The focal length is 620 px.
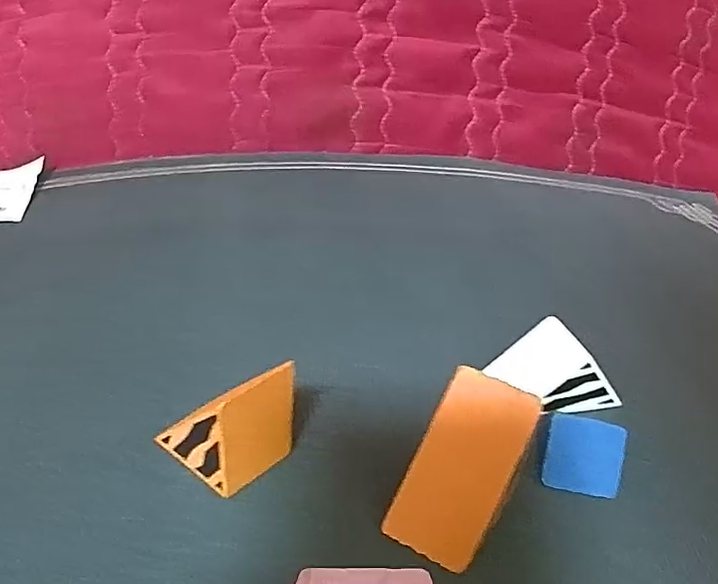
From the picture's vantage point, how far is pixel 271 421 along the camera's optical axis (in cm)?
19.1

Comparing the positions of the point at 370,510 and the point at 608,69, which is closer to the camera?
the point at 370,510

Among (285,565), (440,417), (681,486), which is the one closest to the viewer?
(285,565)

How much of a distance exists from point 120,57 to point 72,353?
1.006ft

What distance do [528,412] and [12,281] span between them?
11.15 inches

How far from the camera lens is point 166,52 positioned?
18.14 inches

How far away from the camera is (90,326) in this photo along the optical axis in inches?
10.74

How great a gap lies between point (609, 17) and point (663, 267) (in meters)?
0.254

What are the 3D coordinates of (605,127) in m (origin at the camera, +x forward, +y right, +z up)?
(0.543, 0.228, 0.169)

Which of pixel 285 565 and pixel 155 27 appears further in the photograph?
pixel 155 27

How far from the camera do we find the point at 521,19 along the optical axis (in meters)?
0.490

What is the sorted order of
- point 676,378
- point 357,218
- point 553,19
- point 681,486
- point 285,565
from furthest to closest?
point 553,19 → point 357,218 → point 676,378 → point 681,486 → point 285,565

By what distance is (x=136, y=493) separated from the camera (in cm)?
18.7

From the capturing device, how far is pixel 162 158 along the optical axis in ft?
1.605

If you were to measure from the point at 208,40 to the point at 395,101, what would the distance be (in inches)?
6.34

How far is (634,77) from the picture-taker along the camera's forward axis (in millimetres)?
523

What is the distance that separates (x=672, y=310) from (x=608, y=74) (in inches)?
11.20

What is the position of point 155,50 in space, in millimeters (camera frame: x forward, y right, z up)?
(459, -160, 206)

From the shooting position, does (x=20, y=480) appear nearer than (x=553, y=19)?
Yes

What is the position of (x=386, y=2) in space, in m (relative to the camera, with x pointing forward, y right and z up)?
(0.473, 0.021, 0.244)

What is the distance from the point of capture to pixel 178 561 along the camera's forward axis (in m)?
0.164

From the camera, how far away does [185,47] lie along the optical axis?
1.518ft

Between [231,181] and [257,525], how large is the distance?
0.312 meters
